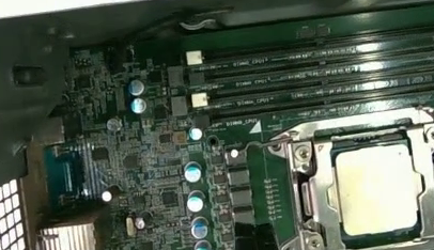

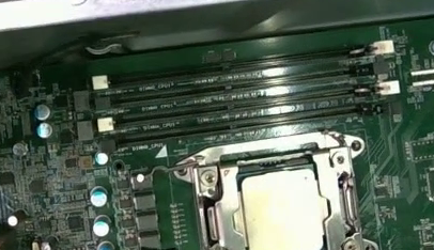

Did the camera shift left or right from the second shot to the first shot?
left
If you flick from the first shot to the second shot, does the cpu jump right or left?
left
